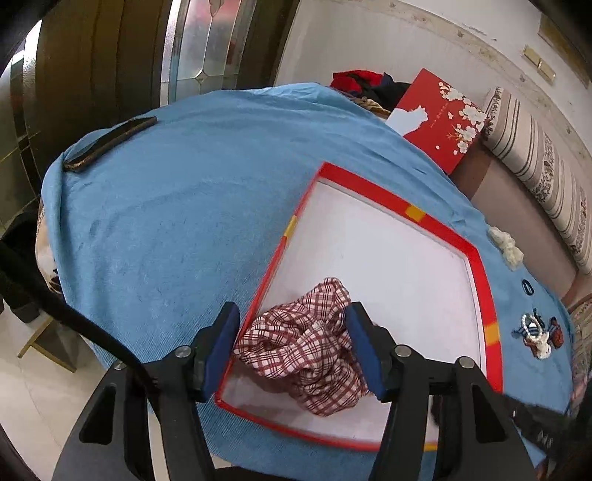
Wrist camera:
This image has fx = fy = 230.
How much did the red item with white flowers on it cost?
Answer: Can't tell from the photo.
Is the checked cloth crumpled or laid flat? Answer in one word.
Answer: Crumpled
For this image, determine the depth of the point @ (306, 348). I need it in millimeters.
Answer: About 100 mm
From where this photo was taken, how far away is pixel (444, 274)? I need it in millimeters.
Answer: About 234 mm
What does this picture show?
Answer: A robot gripper is over a bed or table covered in blue cloth, where a crumpled checked cloth lies on a white board with a red border.
